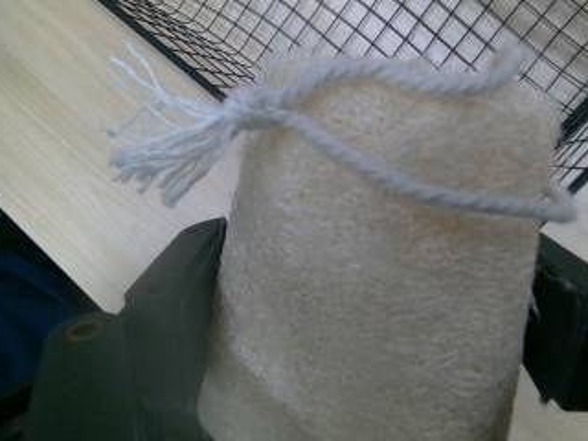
camera depth of the loofah at (372,276) (inches)	2.5
point (131,272) camera range (inches)	11.8
depth of point (293,289) (inches)	2.6
point (550,70) depth from viewpoint (inches)	7.6
measured depth of point (498,326) (inches)	2.5
point (513,265) vs point (548,35) nearer	point (513,265)
lens-to-point (377,300) distance (inches)	2.5
